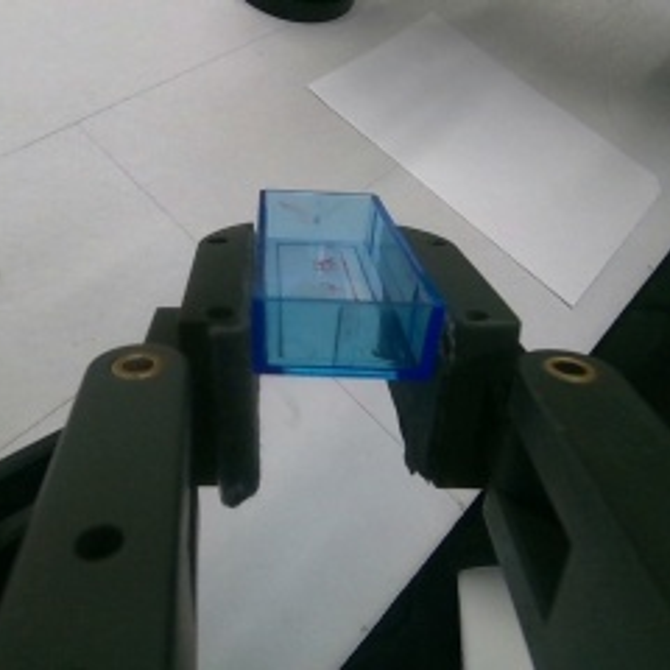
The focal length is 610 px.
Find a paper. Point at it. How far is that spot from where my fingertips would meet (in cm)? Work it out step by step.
Where the fingertips would meet: pixel (306, 309), depth: about 10.8 cm
Paper: pixel (506, 157), depth: about 27.8 cm
Forward = object depth - fingertip depth = 27.8 - 10.8 = 17.0 cm
Right of the fingertips: about 10.0 cm
Down from the fingertips: about -7.7 cm
Distance = sqrt(forward^2 + right^2 + down^2) = sqrt(17.0^2 + 10.0^2 + (-7.7)^2) = 21.2 cm
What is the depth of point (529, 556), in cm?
7.7
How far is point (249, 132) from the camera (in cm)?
25.1
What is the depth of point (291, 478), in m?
0.184
